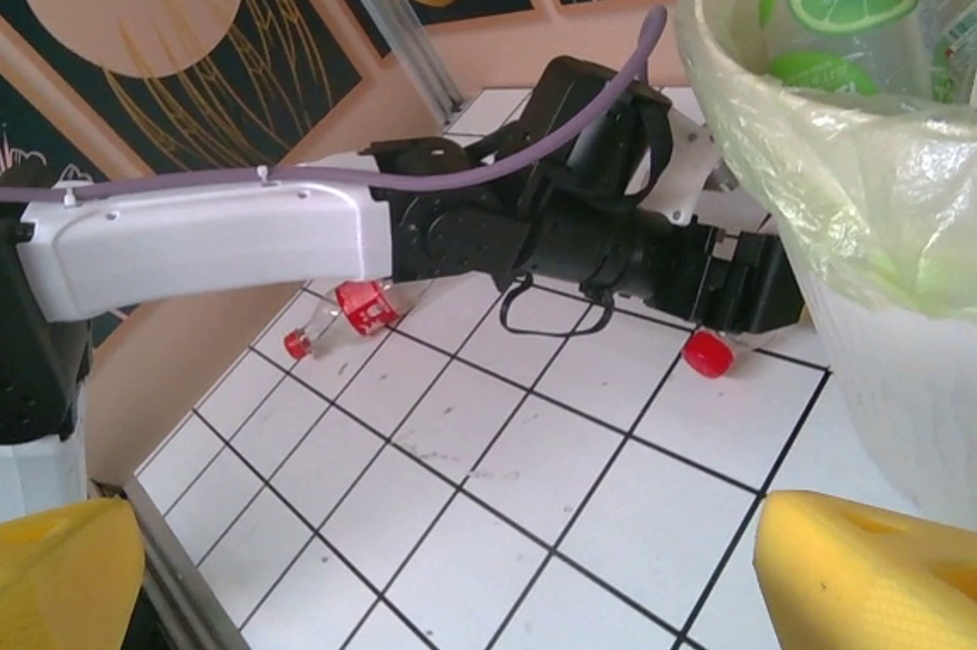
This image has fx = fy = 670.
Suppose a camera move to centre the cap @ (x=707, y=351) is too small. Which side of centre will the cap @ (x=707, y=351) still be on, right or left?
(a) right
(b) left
a
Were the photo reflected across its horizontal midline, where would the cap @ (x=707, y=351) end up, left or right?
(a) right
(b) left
a
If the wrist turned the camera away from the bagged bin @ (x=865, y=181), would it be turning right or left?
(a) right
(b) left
b
